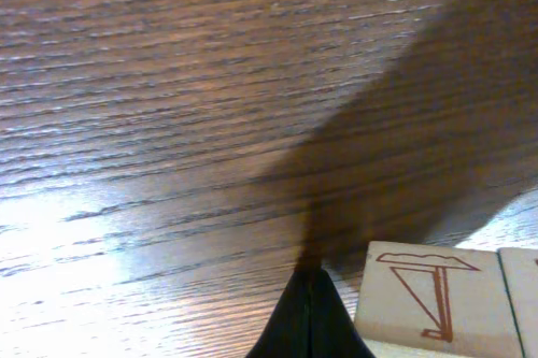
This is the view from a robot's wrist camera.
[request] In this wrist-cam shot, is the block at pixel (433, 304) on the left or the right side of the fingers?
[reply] Right.
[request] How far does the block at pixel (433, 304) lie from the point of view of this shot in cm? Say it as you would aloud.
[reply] Seven centimetres.
